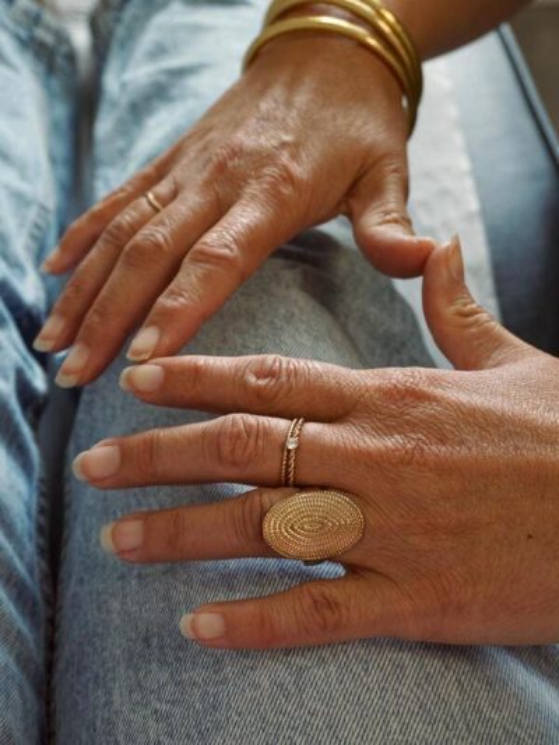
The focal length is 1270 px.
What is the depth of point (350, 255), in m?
0.465
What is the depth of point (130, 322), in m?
0.426
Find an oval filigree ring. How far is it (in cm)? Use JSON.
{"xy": [313, 524], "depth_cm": 35.7}
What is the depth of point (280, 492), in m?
0.363
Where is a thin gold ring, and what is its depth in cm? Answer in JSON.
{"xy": [291, 453], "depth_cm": 36.4}
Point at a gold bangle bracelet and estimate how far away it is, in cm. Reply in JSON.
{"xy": [345, 32], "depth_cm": 47.3}
